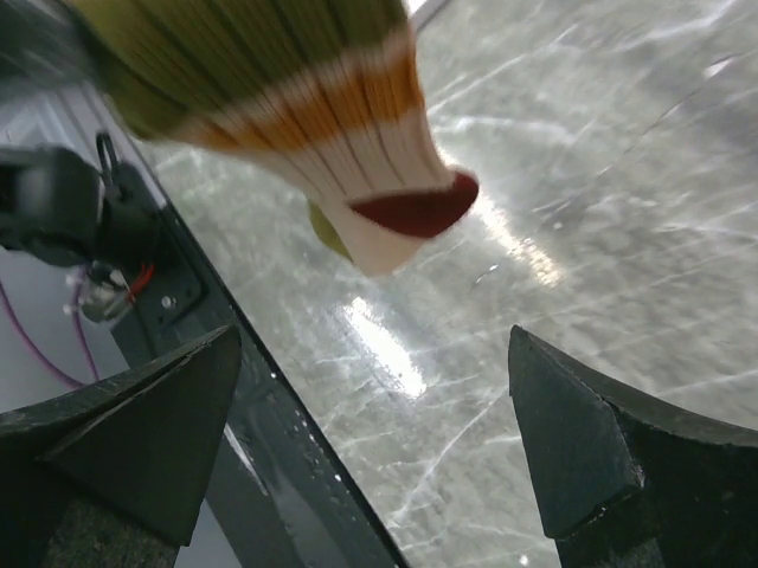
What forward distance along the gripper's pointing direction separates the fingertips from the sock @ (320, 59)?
0.013 m.
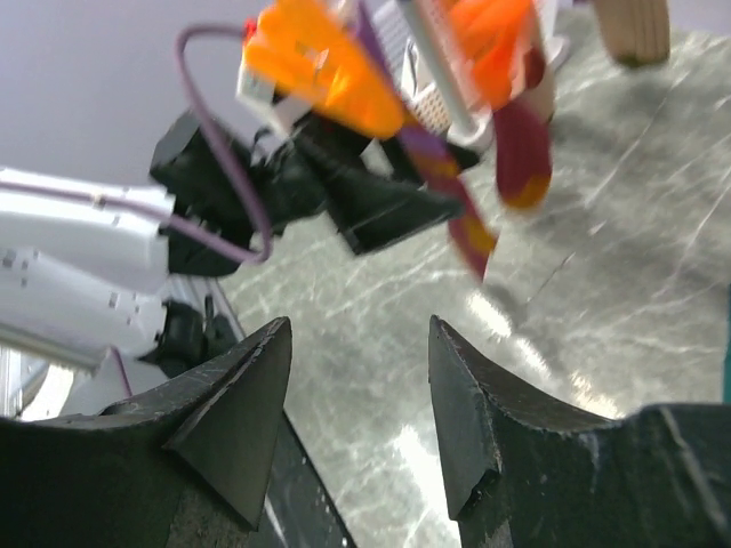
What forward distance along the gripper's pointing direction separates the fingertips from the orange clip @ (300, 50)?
0.132 m.
